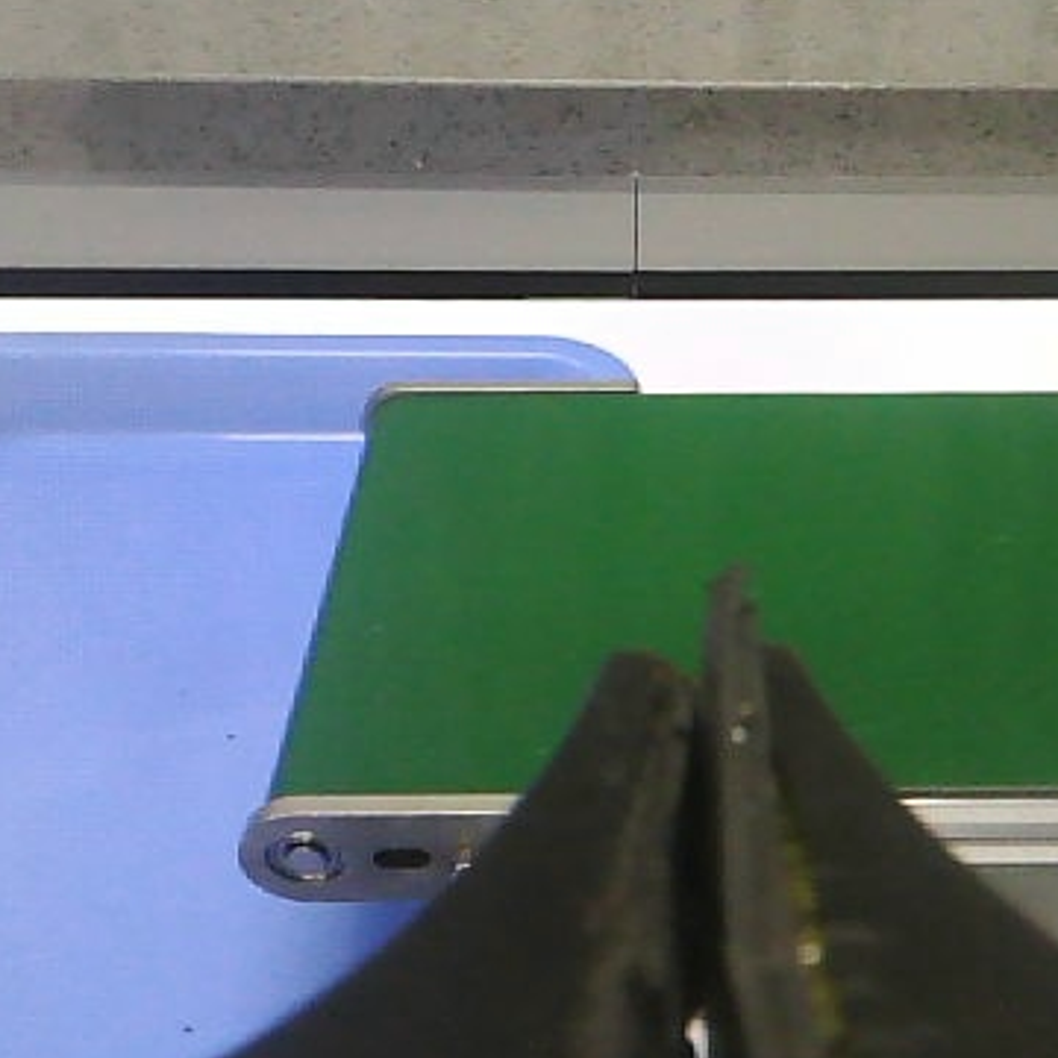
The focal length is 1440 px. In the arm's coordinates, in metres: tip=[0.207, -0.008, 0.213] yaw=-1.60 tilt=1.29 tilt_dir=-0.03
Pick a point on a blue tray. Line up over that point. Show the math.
Blue tray: pixel (42, 551)
Spot straight below the gripper: below the picture
Gap right in the picture ~ -0.194 m
Gap up in the picture ~ 0.268 m
Picture right, in the arm's axes = (cos(yaw), sin(yaw)) = (cos(-1.60), sin(-1.60)) = (-0.029, -1.000)
Picture up, in the arm's axes = (-sin(yaw), cos(yaw)) = (1.000, -0.029)
Move = gap right * picture right + gap up * picture up = -0.194 * (-0.029, -1.000) + 0.268 * (1.000, -0.029) = (0.274, 0.186) m
Goal = tip + move = (0.207, -0.008) + (0.274, 0.186) = (0.481, 0.178) m
Length of the move = sqrt(0.274**2 + 0.186**2) = 0.331 m
Already lined up (within 0.02 m)? 0.331 >= 0.02, so no
